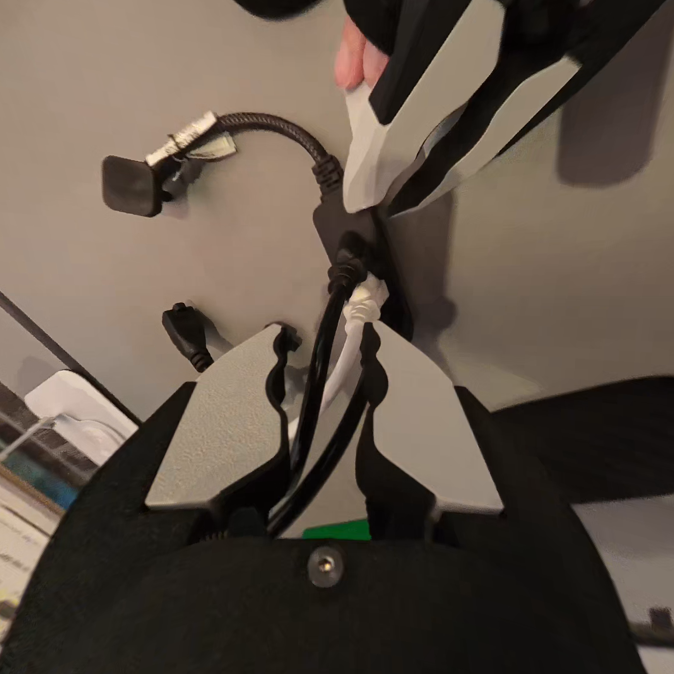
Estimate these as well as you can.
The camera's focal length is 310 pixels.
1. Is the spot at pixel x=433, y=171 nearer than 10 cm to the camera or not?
No.
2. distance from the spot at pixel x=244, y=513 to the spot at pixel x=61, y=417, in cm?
That's roughly 54.7 cm.
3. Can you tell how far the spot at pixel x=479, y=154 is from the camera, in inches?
Depth: 5.9 in.
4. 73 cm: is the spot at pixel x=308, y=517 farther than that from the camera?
No.
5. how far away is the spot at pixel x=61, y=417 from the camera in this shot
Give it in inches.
17.3 in from the camera.
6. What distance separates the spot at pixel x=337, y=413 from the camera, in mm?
Its depth is about 332 mm.
